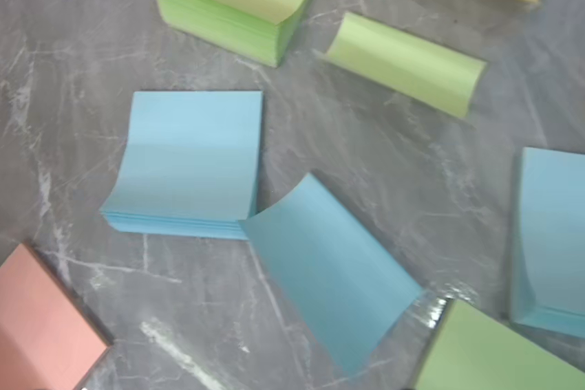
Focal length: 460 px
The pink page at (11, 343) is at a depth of 25.3 centimeters.
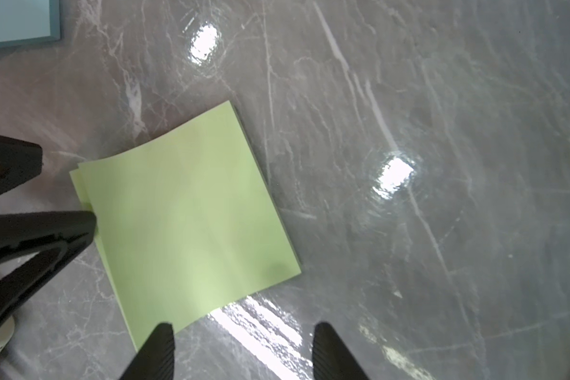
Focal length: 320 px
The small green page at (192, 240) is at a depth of 14.9 centimeters.
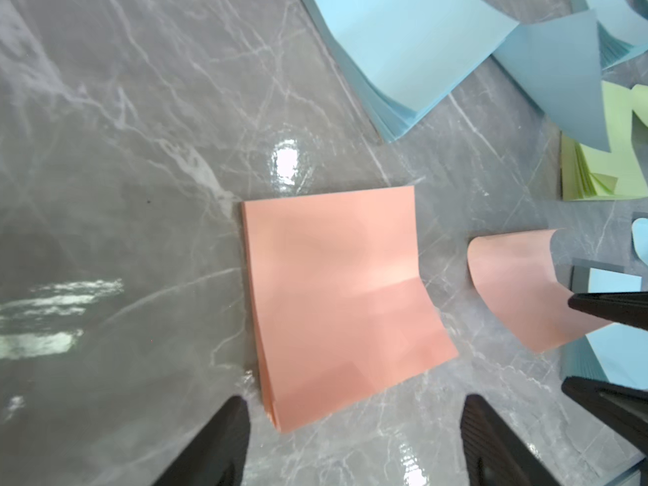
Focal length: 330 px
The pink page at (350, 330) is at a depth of 13.4 centimeters.
